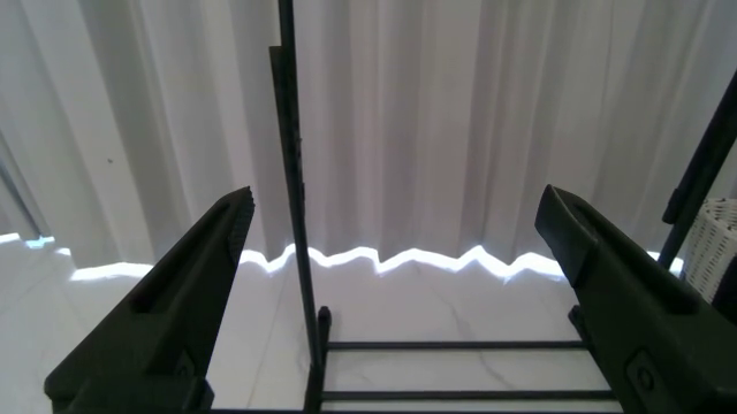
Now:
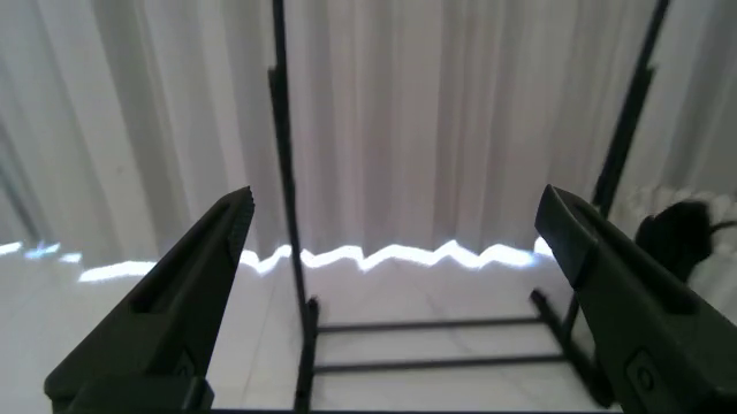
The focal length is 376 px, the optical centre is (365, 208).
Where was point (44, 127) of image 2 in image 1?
[27, 111]
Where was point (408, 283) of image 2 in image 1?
[430, 293]
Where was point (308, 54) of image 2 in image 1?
[322, 30]
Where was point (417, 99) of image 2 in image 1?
[449, 85]
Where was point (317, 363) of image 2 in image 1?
[326, 387]
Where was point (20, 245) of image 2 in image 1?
[18, 235]
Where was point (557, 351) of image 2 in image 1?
[603, 387]
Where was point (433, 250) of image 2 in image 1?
[458, 256]
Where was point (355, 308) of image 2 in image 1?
[370, 321]
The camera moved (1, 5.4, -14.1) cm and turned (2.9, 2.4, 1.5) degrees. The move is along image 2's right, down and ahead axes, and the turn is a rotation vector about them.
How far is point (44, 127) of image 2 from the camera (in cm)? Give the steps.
Same point in image 1: (27, 111)
Lens distortion: small
Without the rotation = (27, 111) rotated by (-2.9, -2.4, -1.5) degrees = (-1, 137)
Disparity in x = -1 − 44 = -45 px
Pixels from centre = -1 − 365 = -366 px
Depth = (focal length × move right − pixels from centre × move ahead) ÷ disparity = (376 × 1 − (-366) × (-14.1)) ÷ (-45) = (376 − 5160.6) ÷ (-45) = -4784.6 ÷ (-45) = 106.3 cm
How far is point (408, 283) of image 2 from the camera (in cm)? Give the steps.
Same point in image 1: (430, 293)
Lens distortion: small
Without the rotation = (430, 293) rotated by (-2.9, -2.4, -1.5) degrees = (417, 311)
Disparity in y = 311 − 283 = 28 px
Pixels from centre = 311 − 208 = 103 px
Depth = (focal length × move down − pixels from centre × move ahead) ÷ disparity = (376 × 5.4 − 103 × (-14.1)) ÷ 28 = (2030.4 − (-1452.3)) ÷ 28 = 3482.7 ÷ 28 = 124.4 cm
